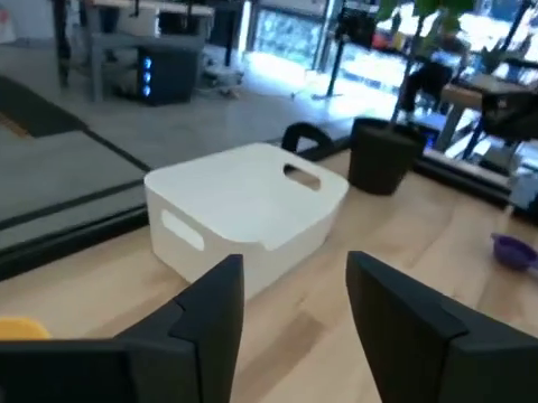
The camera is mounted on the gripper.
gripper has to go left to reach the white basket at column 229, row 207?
Yes

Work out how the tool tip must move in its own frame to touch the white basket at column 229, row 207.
Left 5.2 cm / down 10.8 cm / forward 34.1 cm

